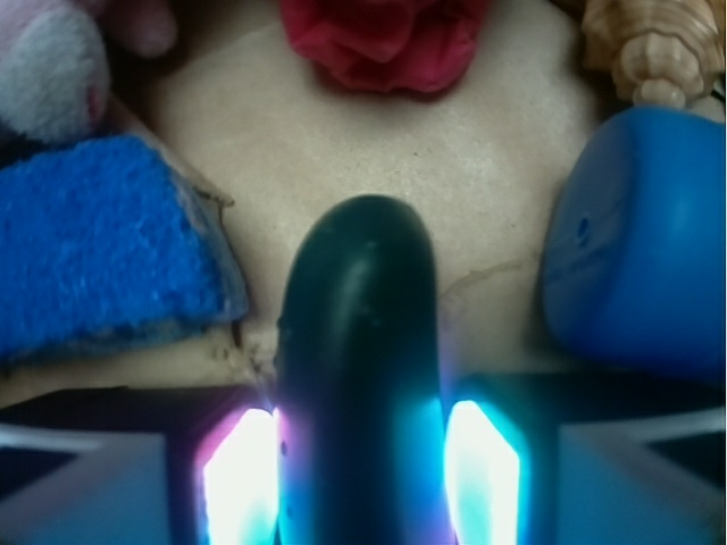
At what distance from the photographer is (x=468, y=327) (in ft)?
0.210

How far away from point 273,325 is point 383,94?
1.80 inches

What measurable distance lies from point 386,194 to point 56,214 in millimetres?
49

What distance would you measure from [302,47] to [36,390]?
7.7 centimetres

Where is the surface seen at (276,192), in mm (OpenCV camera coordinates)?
(-12, -15, 67)

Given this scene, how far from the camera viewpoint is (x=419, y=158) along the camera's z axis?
6.6 cm

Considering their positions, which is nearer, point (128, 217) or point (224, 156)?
point (128, 217)

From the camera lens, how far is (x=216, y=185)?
0.068m

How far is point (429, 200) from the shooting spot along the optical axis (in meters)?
0.065

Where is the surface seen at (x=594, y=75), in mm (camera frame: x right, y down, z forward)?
(45, -37, 63)

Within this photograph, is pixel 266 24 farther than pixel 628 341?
Yes

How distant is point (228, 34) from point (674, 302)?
0.084 meters

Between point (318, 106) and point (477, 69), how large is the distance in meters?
0.030

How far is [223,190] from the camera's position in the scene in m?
0.067

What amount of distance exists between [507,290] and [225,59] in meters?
0.067

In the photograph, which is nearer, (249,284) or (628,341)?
(628,341)

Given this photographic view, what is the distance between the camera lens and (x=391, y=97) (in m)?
0.067

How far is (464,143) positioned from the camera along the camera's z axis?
0.065 metres

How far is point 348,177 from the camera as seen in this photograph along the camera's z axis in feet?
0.218

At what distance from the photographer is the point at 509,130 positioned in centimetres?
6.5

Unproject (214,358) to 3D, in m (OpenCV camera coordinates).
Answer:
(-0.022, 0.014, 0.063)
